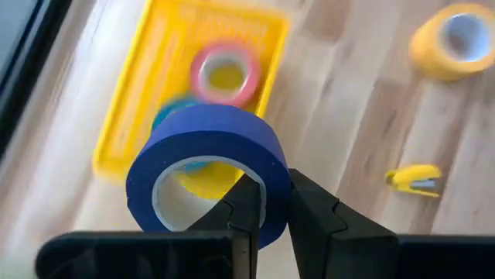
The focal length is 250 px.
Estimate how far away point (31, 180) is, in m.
0.245
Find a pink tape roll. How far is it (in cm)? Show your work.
Position in the image: (222, 53)
Opposite edges: (191, 68), (259, 78)
Span in pixels = sqrt((259 - 191)^2 + (78 - 68)^2) = 69 px
True span: about 6.0 cm
Depth = focal length * true span / span in pixels = 250 * 6.0 / 69 = 21.7 cm
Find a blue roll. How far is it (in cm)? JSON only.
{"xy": [210, 132], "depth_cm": 8.3}
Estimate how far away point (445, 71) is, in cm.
21.2
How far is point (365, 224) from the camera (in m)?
0.062
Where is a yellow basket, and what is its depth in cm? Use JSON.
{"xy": [182, 24], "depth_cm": 22.2}
